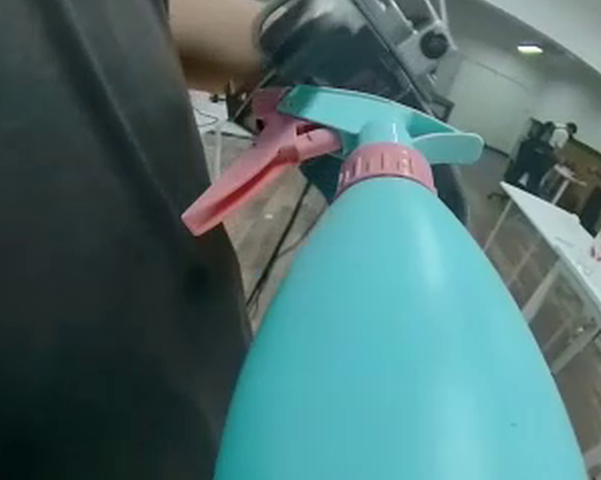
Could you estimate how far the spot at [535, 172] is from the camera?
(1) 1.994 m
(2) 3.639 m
2
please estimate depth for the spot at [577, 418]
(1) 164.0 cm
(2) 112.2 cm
2
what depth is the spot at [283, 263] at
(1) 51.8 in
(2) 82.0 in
2
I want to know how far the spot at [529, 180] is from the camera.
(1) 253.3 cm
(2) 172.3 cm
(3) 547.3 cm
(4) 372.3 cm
4
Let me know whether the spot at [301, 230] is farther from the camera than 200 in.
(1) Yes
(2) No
2
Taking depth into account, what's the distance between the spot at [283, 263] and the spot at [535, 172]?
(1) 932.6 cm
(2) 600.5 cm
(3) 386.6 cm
3
